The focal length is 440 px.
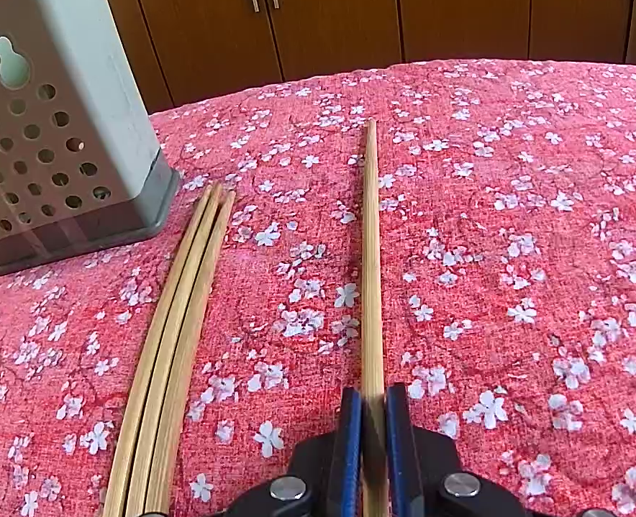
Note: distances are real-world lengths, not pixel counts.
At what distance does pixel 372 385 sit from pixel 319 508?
56mm

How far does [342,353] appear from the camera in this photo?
142 millimetres

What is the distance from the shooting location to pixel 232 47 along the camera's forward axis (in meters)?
1.251

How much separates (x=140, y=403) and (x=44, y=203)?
12.3cm

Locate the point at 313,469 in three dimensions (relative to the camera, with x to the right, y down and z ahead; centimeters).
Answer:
(-0.2, 4.4, 8.6)

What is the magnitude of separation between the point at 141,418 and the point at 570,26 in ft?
5.088

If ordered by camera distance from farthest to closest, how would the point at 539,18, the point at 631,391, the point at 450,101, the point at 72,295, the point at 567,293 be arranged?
the point at 539,18, the point at 450,101, the point at 72,295, the point at 567,293, the point at 631,391

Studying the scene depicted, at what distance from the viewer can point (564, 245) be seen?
0.156 metres

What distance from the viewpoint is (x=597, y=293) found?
13.6 centimetres

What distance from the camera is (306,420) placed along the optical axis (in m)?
0.127

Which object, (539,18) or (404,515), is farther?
(539,18)

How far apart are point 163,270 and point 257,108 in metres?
0.147

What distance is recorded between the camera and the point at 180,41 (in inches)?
48.09

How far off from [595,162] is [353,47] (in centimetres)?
122.1

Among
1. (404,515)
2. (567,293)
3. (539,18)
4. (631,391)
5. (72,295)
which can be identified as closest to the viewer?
(404,515)

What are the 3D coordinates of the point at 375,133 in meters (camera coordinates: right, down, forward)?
(0.030, -0.068, 0.234)

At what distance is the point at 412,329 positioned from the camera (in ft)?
0.469

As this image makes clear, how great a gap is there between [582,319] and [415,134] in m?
0.139

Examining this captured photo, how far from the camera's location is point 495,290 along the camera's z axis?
0.487ft

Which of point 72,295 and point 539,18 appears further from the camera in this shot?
point 539,18

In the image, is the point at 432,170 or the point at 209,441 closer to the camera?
the point at 209,441

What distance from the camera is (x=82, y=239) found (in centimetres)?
21.1

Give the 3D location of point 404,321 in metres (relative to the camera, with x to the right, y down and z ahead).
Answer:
(0.029, 0.021, 0.146)
